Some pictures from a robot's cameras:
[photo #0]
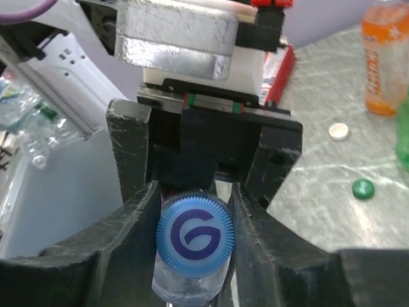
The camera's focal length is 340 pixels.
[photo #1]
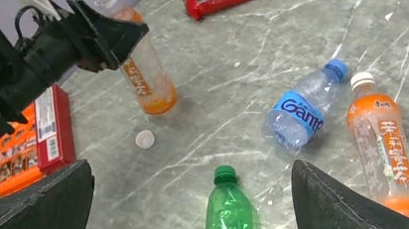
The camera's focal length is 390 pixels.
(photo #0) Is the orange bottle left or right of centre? Right
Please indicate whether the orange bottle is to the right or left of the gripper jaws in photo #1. Right
